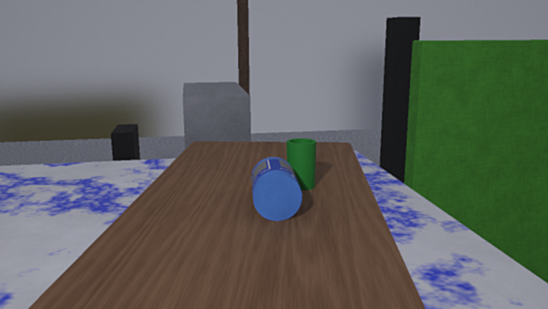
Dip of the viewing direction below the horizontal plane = 14 deg
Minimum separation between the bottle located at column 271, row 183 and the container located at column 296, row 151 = 7 mm
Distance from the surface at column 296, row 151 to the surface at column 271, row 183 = 102 mm
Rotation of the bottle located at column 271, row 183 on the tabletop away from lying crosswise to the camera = 86 deg
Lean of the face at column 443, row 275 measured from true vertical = 90 deg
